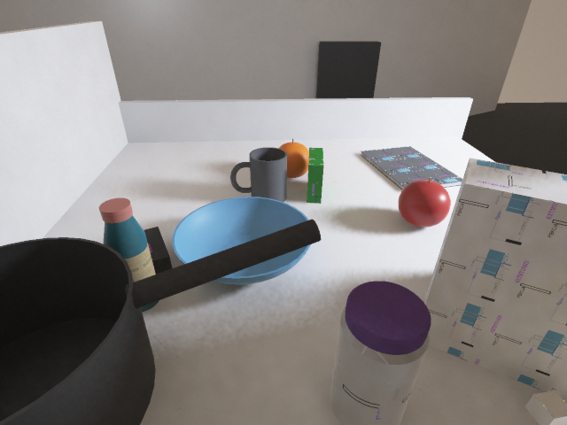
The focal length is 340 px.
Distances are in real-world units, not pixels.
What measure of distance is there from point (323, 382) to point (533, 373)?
199 millimetres

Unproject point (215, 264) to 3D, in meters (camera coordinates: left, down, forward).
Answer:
(0.058, 0.044, 0.292)

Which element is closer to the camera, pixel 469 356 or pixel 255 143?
pixel 469 356

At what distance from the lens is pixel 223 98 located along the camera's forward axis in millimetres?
2655

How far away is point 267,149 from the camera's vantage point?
0.629m

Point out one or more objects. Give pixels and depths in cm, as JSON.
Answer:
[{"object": "bowl", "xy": [236, 229], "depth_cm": 54.1}, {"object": "mug", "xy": [265, 173], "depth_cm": 58.6}, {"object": "box", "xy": [314, 175], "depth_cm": 59.9}, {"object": "book", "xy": [409, 166], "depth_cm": 74.8}]

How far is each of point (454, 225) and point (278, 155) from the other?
15.32 inches

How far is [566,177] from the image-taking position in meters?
0.284

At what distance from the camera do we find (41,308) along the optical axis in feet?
1.218

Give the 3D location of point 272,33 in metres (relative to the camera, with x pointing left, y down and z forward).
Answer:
(0.085, -1.376, 2.609)

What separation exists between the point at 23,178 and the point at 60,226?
0.099 m

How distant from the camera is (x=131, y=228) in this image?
359 mm

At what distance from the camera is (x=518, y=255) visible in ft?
0.914

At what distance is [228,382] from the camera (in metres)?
0.332

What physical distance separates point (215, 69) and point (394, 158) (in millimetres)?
2111

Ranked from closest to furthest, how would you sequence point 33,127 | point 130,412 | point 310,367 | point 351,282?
point 130,412 < point 310,367 < point 351,282 < point 33,127

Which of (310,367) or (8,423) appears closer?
(8,423)

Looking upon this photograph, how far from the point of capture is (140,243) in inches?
14.52
